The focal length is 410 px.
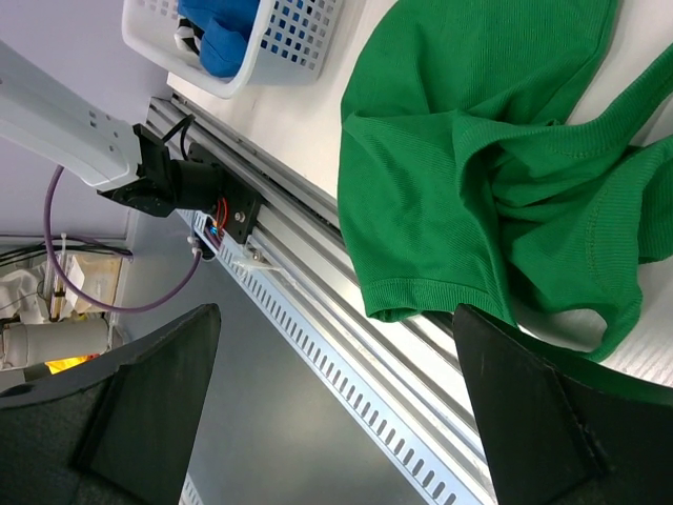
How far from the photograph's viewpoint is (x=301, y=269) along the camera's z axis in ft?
1.46

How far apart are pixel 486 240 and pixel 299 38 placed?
0.839 ft

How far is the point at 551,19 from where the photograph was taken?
0.829ft

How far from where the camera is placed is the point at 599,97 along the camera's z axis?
0.25 meters

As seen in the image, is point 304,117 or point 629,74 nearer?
point 629,74

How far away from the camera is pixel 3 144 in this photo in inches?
24.97

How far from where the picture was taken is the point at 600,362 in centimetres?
22.5

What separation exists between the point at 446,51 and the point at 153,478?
1.012 ft

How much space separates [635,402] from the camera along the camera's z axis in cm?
6.0

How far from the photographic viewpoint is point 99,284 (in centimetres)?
83.8

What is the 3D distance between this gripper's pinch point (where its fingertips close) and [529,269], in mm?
141

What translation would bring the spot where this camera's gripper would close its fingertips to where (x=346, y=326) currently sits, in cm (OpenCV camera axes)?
(0.7, 4.8, 24.9)

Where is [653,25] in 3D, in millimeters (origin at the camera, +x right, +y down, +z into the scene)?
(176, -130, 230)

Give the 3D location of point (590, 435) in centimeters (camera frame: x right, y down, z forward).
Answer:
(4.2, 3.0, 6.8)

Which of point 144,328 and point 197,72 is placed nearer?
point 197,72

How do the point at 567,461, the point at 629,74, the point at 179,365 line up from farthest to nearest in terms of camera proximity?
the point at 629,74
the point at 179,365
the point at 567,461

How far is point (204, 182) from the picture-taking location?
518mm

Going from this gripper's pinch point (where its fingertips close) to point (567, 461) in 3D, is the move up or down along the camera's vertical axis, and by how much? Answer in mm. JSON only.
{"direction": "down", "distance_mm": 18}

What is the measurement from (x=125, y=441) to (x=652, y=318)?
265 mm

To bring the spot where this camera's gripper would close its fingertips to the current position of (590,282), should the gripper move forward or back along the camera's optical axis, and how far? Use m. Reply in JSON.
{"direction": "forward", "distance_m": 0.061}

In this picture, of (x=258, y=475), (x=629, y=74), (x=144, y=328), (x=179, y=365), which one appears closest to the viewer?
(x=179, y=365)

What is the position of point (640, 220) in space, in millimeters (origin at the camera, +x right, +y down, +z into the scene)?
(153, -19, 207)

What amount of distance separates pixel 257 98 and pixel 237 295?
24.9 centimetres

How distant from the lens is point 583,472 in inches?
2.77

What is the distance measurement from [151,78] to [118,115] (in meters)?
0.09

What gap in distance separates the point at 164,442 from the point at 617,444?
9.6cm
